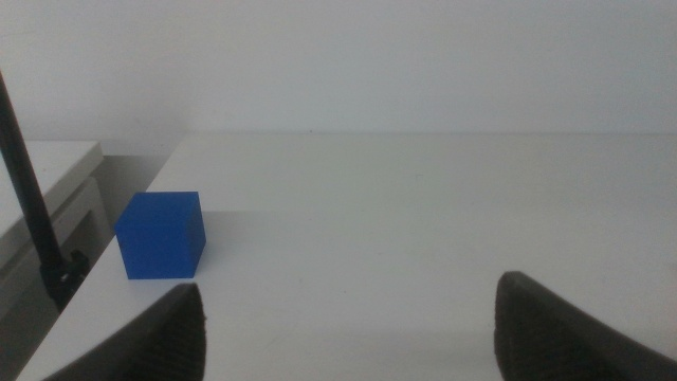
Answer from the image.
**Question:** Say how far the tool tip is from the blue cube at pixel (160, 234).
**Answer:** 28.3 centimetres

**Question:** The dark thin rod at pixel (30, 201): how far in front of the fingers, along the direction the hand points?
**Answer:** 31.1 centimetres

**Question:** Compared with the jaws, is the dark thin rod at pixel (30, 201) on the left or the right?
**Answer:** left

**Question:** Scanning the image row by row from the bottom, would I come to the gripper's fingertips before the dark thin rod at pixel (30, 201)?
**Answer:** yes

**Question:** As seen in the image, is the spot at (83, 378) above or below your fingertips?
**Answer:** below

